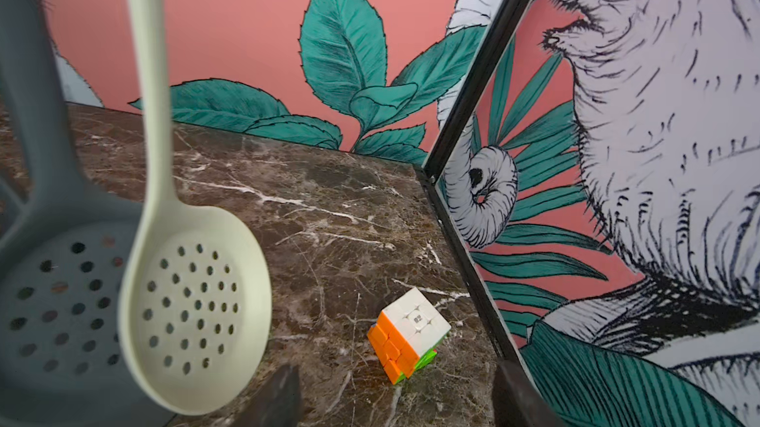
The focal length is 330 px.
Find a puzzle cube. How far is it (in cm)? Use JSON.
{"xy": [409, 329], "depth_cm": 32.4}
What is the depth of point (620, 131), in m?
0.390
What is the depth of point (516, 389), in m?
0.079
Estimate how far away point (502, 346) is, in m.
0.463
